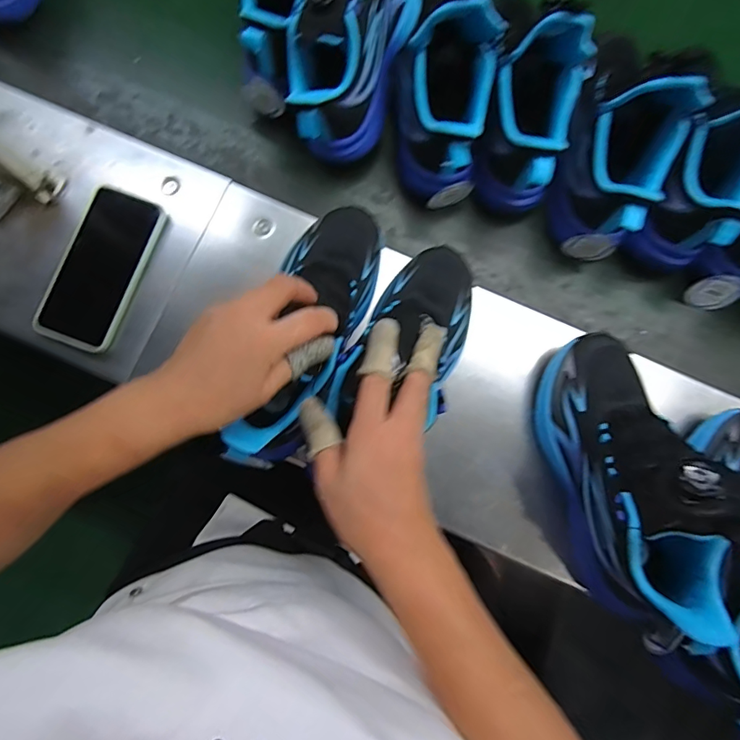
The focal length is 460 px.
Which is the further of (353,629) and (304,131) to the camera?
(304,131)

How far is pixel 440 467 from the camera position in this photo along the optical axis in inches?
17.64

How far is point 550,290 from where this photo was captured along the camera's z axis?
0.506 metres

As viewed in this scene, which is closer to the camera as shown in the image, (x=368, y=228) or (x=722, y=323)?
(x=368, y=228)

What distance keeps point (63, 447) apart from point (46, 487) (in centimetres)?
2.3

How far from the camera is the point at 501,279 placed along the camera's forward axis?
0.499m

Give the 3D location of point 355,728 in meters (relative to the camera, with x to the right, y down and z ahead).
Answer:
(-0.007, 0.153, 0.203)

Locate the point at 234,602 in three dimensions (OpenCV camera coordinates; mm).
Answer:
(-91, 155, 311)

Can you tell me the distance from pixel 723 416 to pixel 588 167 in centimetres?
27.0

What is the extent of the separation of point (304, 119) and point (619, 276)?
38.4cm

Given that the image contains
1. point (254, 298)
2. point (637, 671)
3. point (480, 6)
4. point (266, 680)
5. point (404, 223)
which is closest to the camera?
point (266, 680)

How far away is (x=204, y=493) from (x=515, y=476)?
311mm

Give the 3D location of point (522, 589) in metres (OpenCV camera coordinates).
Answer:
(0.339, 0.489, 1.062)

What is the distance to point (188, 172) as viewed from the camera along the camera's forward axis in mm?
478

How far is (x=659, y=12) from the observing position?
580mm

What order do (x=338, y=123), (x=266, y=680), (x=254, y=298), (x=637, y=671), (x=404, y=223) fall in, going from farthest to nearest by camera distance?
(x=637, y=671)
(x=404, y=223)
(x=338, y=123)
(x=254, y=298)
(x=266, y=680)

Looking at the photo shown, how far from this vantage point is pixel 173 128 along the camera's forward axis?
504mm

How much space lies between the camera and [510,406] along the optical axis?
464mm

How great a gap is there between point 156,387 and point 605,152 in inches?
17.18

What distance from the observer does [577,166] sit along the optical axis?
460 millimetres

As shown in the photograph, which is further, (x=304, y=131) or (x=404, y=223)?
(x=404, y=223)

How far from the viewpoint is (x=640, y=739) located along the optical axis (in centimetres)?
89.4

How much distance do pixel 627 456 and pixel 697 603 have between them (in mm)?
118
